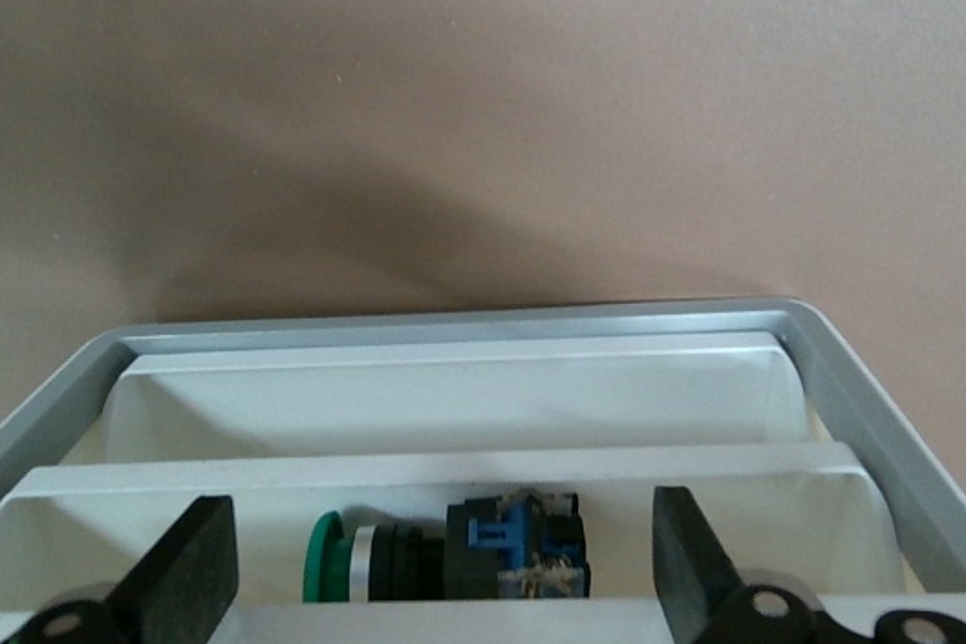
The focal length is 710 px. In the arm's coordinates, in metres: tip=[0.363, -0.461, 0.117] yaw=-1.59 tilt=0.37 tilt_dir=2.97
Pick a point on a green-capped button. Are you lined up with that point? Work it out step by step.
Green-capped button: pixel (445, 560)
Spot straight below the gripper: (484, 261)
Error right in the image: about -0.002 m
Error up in the image: about -0.027 m
Image right, in the arm's axes = (cos(yaw), sin(yaw)) = (cos(-1.59), sin(-1.59)) = (-0.019, -1.000)
Image up, in the arm's axes = (-sin(yaw), cos(yaw)) = (1.000, -0.019)
Move = error right * image right + error up * image up = -0.002 * (-0.019, -1.000) + (-0.027) * (1.000, -0.019) = (-0.027, 0.003) m
New position = tip + move = (0.363, -0.461) + (-0.027, 0.003) = (0.336, -0.458) m
Distance to move = sqrt((-0.027)^2 + 0.003^2) = 0.027 m
Lined up (within 0.02 m)? 0.027 >= 0.02, so no
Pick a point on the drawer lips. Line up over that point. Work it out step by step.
Drawer lips: pixel (452, 461)
Spot straight below the gripper: (484, 261)
Error right in the image: about -0.004 m
Error up in the image: about -0.021 m
Image right, in the arm's axes = (cos(yaw), sin(yaw)) = (cos(-1.59), sin(-1.59)) = (-0.019, -1.000)
Image up, in the arm's axes = (-sin(yaw), cos(yaw)) = (1.000, -0.019)
Move = error right * image right + error up * image up = -0.004 * (-0.019, -1.000) + (-0.021) * (1.000, -0.019) = (-0.021, 0.004) m
New position = tip + move = (0.363, -0.461) + (-0.021, 0.004) = (0.342, -0.457) m
Distance to move = sqrt((-0.021)^2 + 0.004^2) = 0.021 m
Lined up before the move (within 0.02 m)? 0.021 >= 0.02, so no
